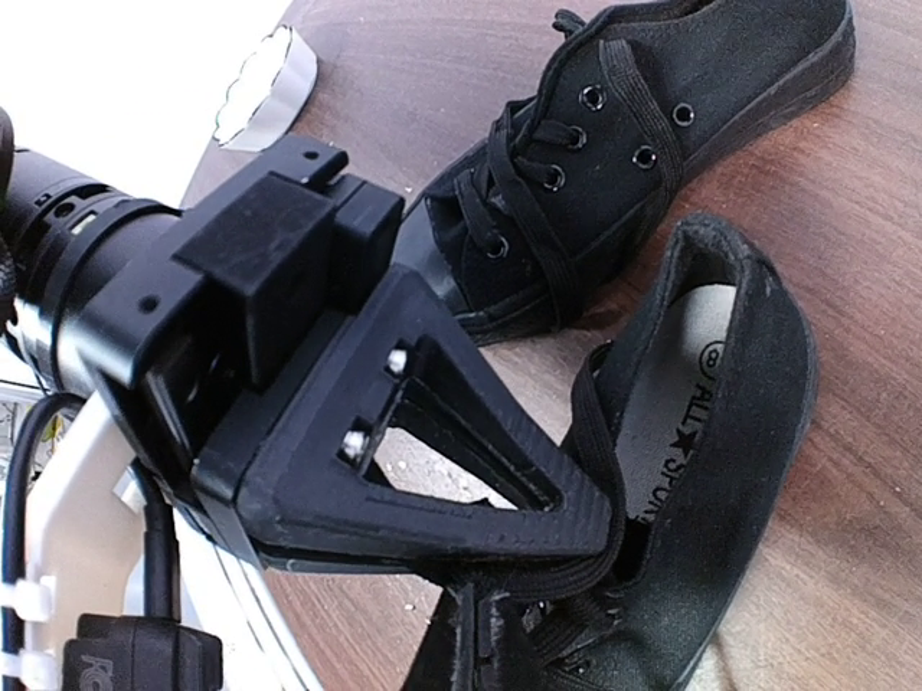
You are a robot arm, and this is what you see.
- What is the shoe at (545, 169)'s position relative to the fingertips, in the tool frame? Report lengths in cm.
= 2.5 right, 7.7 up and 11.1 forward
